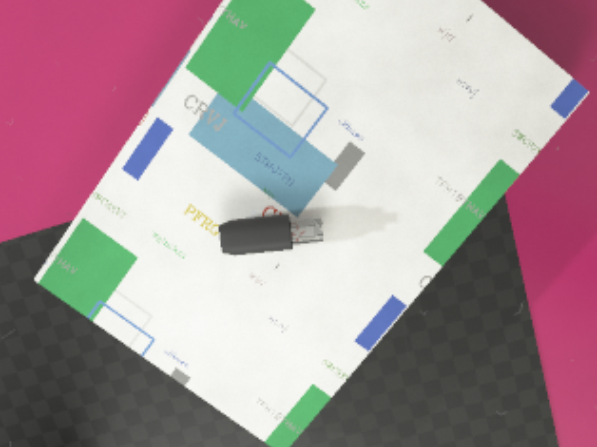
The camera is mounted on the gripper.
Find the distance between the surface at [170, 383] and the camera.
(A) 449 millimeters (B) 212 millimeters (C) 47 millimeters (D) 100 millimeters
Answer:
(A) 449 millimeters
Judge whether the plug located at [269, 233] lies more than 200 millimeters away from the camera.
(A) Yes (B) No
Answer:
(A) Yes
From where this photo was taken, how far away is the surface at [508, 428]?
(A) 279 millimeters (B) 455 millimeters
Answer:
(B) 455 millimeters
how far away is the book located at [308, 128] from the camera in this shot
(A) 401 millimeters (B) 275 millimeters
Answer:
(A) 401 millimeters
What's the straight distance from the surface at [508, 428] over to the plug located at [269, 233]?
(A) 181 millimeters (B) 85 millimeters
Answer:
(A) 181 millimeters
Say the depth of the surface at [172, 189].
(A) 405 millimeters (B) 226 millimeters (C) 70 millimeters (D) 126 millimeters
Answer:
(A) 405 millimeters
